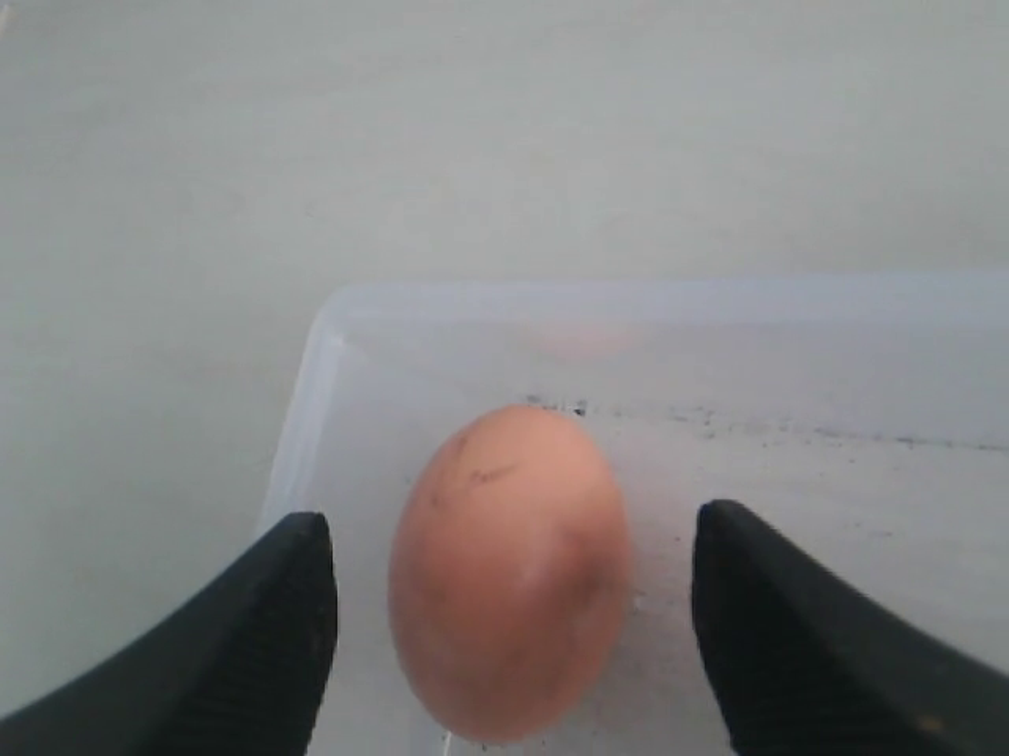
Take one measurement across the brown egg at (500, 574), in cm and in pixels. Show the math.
Actual size: about 4.2 cm
Edges: (388, 574), (632, 574)
Size in pixels = 632 - 388 = 244 px
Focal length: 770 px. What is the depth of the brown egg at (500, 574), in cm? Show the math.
Distance from the camera = focal length * actual size / size in pixels = 770 * 4.2 / 244 = 13.3 cm
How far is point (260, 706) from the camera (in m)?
0.089
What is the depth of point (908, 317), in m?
0.141
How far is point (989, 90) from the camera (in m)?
0.146
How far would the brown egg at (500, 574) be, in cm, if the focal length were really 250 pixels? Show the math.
Distance from the camera = focal length * actual size / size in pixels = 250 * 4.2 / 244 = 4.3 cm
